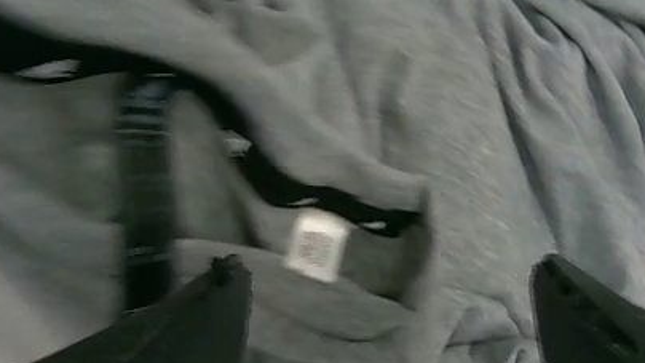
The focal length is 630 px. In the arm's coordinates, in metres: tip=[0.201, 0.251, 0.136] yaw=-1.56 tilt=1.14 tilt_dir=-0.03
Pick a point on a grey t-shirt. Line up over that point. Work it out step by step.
Grey t-shirt: at (451, 74)
Spot straight below the gripper: (373, 296)
Offset right in the picture ≈ 0.036 m
Offset up in the picture ≈ 0.099 m
Picture right, in the arm's axes = (cos(yaw), sin(yaw)) = (cos(-1.56), sin(-1.56)) = (0.011, -1.000)
Picture up, in the arm's axes = (-sin(yaw), cos(yaw)) = (1.000, 0.011)
Move = offset right × picture right + offset up × picture up = 0.036 × (0.011, -1.000) + 0.099 × (1.000, 0.011) = (0.099, -0.035) m
New position = tip + move = (0.201, 0.251) + (0.099, -0.035) = (0.300, 0.216) m
Length of the move = √(0.099² + (-0.035)²) = 0.105 m
Lined up already (within 0.02 m)? 0.105 ≥ 0.02, so no
